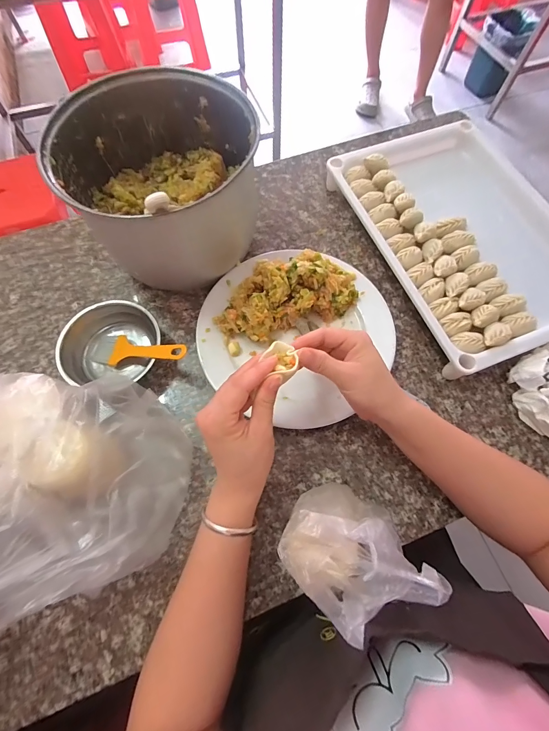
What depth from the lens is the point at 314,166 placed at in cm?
55.0

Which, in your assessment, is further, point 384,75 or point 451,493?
point 384,75

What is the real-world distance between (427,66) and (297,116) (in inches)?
25.29

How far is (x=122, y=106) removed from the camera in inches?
15.78

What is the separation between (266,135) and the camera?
1378mm

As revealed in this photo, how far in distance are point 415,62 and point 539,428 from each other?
2.133 metres

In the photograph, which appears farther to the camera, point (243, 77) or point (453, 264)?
point (243, 77)

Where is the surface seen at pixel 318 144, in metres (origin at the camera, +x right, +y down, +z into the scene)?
(0.249, -1.241, 1.807)

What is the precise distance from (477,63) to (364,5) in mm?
672

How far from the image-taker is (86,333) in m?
0.404

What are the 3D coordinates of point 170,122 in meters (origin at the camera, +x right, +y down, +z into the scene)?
(-0.141, -0.331, 0.436)

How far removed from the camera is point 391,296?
45.9cm

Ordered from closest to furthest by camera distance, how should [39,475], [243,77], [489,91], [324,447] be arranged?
[39,475], [324,447], [243,77], [489,91]

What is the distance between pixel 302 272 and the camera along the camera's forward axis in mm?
384

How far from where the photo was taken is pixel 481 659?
0.213 m

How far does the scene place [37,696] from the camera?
304 millimetres

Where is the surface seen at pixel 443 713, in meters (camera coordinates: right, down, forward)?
(0.099, 0.203, 0.187)

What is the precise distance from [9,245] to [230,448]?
0.492 metres

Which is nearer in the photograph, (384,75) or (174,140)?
(174,140)

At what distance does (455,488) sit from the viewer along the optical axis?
32.0 centimetres

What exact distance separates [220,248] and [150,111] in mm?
209

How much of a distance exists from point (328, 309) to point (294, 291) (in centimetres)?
5.2

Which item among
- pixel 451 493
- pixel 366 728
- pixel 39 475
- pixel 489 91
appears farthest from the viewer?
pixel 489 91
